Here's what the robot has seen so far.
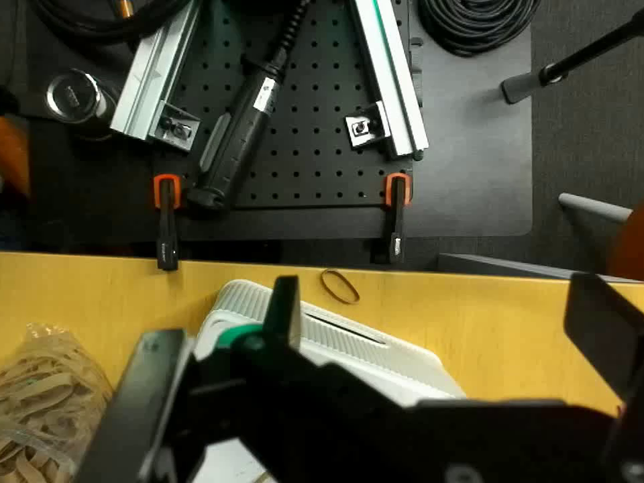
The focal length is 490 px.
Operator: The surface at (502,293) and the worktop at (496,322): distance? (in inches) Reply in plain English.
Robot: Close to 1.5in.
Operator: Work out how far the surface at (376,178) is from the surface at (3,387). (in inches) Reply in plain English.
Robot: About 17.4in apart.
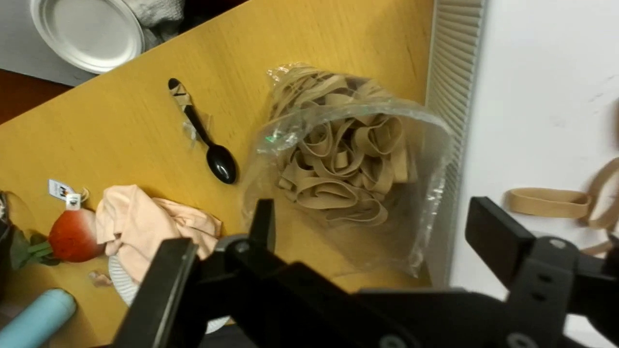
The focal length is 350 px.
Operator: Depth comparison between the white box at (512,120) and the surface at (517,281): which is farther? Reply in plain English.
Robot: That would be the white box at (512,120).
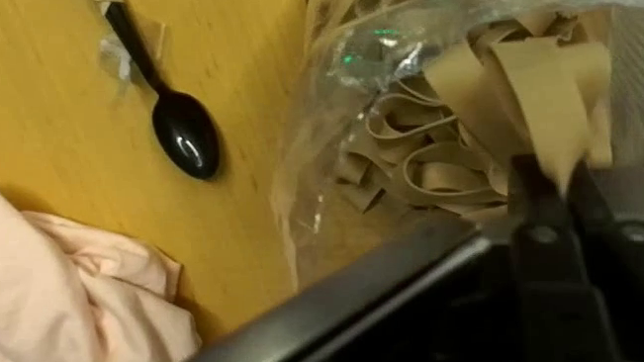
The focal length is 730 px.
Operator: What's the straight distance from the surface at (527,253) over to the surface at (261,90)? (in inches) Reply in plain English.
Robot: I'd say 13.7in.
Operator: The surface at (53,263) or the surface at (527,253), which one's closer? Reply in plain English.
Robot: The surface at (527,253) is nearer.
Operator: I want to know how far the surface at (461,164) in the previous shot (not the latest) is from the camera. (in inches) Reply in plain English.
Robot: Close to 11.0in.
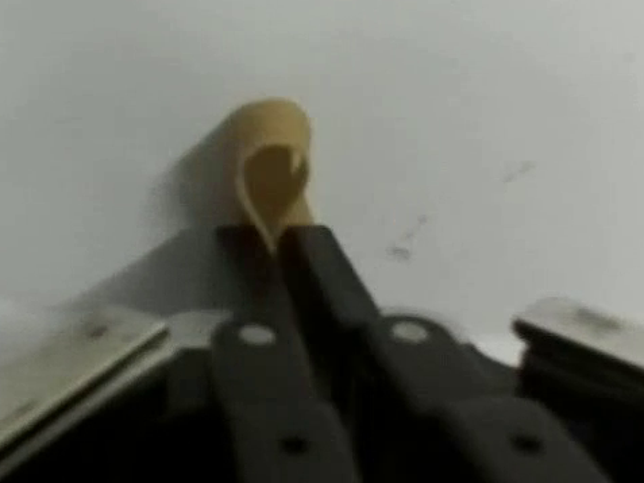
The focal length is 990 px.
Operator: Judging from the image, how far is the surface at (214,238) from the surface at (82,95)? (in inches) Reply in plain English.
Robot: I'd say 1.4in.
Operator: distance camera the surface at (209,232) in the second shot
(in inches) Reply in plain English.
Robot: It's 20.3in away.
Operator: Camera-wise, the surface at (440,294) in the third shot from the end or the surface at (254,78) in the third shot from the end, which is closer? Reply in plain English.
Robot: It's the surface at (440,294) in the third shot from the end.
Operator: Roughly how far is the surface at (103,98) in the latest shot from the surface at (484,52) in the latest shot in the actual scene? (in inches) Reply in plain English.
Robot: Best guess: 2.5in.
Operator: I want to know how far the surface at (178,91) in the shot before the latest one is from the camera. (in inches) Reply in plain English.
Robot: Depth: 18.3in.
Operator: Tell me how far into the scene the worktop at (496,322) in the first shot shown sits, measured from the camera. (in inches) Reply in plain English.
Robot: That's 24.2in.
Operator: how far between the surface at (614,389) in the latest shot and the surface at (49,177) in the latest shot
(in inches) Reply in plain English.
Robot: I get 3.5in.
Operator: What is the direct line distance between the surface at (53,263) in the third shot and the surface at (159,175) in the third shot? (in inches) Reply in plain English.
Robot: I'd say 3.2in.
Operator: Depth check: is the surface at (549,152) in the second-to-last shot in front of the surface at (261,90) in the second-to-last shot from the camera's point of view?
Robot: Yes.
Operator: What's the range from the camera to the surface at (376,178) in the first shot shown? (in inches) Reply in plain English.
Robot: The surface at (376,178) in the first shot shown sits about 24.2in away.
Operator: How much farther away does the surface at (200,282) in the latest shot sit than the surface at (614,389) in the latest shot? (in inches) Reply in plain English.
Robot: Depth difference is 1.9in.
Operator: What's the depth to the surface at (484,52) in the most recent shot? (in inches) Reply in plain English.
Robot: It's 6.8in away.
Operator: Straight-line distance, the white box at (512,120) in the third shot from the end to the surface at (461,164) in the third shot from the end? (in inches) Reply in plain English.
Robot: Straight line: 1.9in.
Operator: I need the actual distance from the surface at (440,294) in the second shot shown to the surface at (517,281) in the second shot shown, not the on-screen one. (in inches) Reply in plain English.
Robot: Close to 0.8in.
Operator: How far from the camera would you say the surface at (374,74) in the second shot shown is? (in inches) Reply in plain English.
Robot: Roughly 16.0in from the viewpoint.
